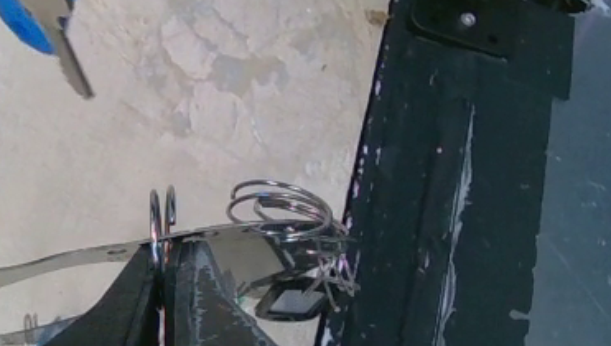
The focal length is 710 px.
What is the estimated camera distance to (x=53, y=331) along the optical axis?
0.345 meters

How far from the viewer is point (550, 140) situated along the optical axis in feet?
1.509

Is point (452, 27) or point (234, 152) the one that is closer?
point (234, 152)

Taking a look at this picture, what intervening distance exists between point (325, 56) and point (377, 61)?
0.034 metres

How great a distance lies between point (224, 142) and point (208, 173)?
22 mm

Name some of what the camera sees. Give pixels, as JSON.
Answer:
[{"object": "blue-tagged key", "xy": [35, 7]}]

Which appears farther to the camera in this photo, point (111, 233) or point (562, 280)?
point (562, 280)

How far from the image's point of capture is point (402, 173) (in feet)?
1.404

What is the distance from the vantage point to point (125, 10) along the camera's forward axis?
41.6 centimetres

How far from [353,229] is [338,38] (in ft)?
0.408

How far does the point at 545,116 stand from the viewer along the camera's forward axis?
0.465m

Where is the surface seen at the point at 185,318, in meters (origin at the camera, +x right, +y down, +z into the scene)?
(-0.017, 0.021, 0.101)

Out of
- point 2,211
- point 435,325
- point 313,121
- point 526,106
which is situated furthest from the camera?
point 526,106

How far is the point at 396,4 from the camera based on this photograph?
1.536ft

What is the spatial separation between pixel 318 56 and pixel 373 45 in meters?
0.039

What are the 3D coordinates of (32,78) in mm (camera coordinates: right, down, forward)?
(-156, -54, 386)

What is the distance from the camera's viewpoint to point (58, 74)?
0.391 meters

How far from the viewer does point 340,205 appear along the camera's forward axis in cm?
41.5
